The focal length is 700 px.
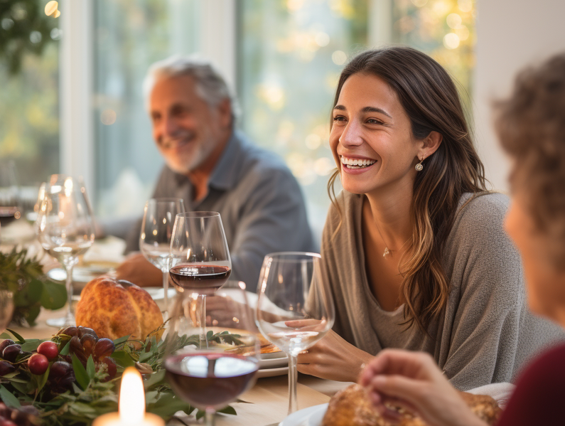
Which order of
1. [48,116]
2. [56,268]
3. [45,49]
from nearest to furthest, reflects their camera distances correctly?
[56,268], [45,49], [48,116]

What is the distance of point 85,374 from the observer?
3.27ft

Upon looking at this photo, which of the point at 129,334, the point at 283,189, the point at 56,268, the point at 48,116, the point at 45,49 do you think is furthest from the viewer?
the point at 48,116

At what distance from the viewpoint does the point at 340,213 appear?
1.87 m

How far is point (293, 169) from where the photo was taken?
458 cm

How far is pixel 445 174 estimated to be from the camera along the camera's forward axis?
65.7 inches

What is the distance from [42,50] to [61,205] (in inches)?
115

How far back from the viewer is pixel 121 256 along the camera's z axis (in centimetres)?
247

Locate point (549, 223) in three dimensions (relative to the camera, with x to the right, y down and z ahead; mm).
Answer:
(254, 10, 661)

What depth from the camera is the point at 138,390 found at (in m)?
0.72

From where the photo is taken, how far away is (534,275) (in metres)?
0.71

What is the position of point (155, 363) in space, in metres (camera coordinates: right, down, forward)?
(-0.20, 0.24, 1.09)

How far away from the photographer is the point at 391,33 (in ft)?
12.7

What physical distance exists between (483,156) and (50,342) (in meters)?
2.20

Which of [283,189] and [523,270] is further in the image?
[283,189]

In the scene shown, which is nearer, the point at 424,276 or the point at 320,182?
the point at 424,276

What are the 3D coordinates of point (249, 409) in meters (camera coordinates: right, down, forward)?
(-0.05, 0.32, 1.13)

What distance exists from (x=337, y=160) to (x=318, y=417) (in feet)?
2.99

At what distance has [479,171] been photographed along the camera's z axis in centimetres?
176

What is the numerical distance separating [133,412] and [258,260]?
198 centimetres

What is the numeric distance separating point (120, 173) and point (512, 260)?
4.29m

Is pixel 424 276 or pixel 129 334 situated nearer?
pixel 129 334

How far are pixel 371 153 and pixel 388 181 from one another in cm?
8
